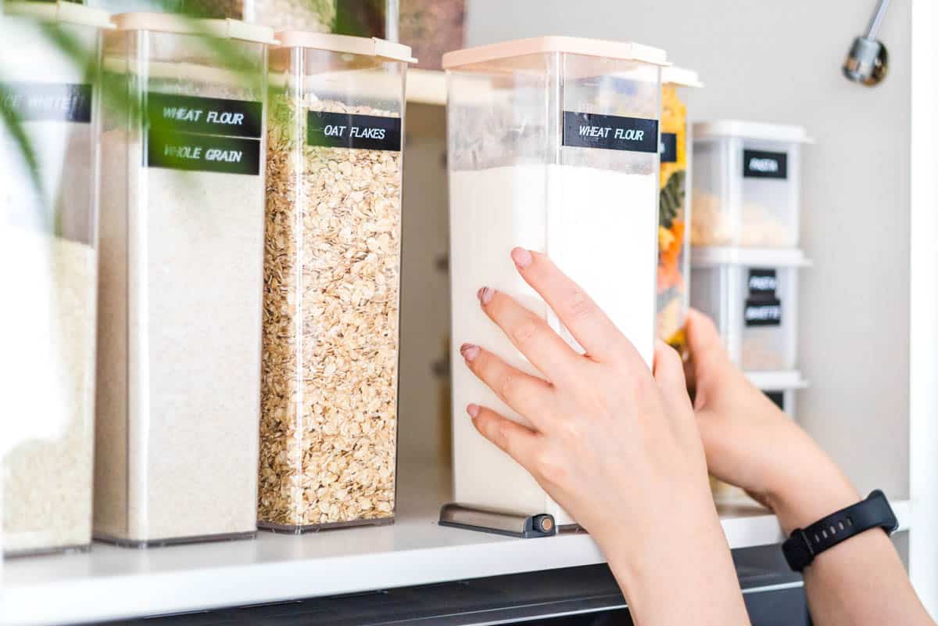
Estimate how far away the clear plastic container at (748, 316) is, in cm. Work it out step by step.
Opposite edges: (748, 247), (748, 372)
Physical size ~ 8.4 cm
Size in pixels = 372 - 247 = 125 px
Focal length ~ 2280 px
Depth = focal length * physical size / size in pixels = 2280 * 8.4 / 125 = 153.2 cm
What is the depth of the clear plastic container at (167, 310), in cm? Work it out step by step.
Opposite edges: (177, 16), (167, 542)
Physical size ~ 27.9 cm
Size in pixels = sqrt((177 - 167)**2 + (542 - 16)**2) = 526 px
Depth = focal length * physical size / size in pixels = 2280 * 27.9 / 526 = 120.9 cm
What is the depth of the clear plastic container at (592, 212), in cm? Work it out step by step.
Opposite edges: (559, 36), (559, 531)
Physical size ~ 28.4 cm
Size in pixels = 531 - 36 = 495 px
Depth = focal length * physical size / size in pixels = 2280 * 28.4 / 495 = 130.8 cm
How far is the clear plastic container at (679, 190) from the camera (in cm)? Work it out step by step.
Opposite edges: (682, 67), (666, 343)
Physical size ~ 17.8 cm
Size in pixels = sqrt((682 - 666)**2 + (343 - 67)**2) = 276 px
Depth = focal length * physical size / size in pixels = 2280 * 17.8 / 276 = 147.0 cm
